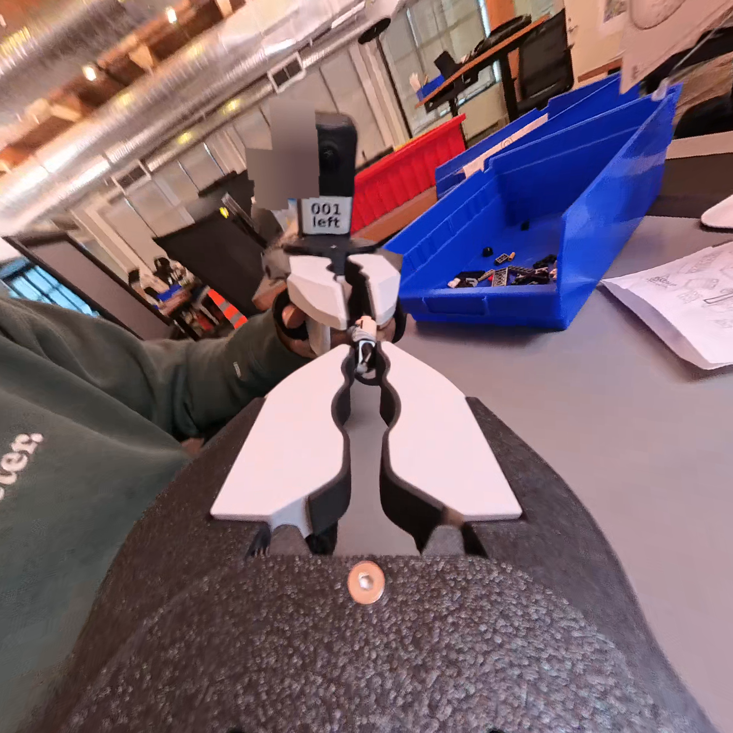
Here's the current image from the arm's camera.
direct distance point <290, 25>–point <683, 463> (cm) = 632.8
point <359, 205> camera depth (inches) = 29.8
